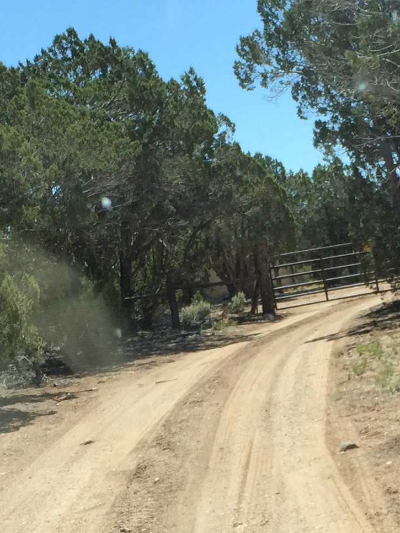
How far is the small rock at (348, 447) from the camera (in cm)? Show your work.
Endpoints: (337, 450), (357, 445)
True span ≈ 22.2 cm
Span in pixels = sqrt((357 - 337)^2 + (450 - 445)^2) = 21 px
Focal length ≈ 800 px
Depth = focal length * true span / span in pixels = 800 * 22.2 / 21 = 845.7 cm
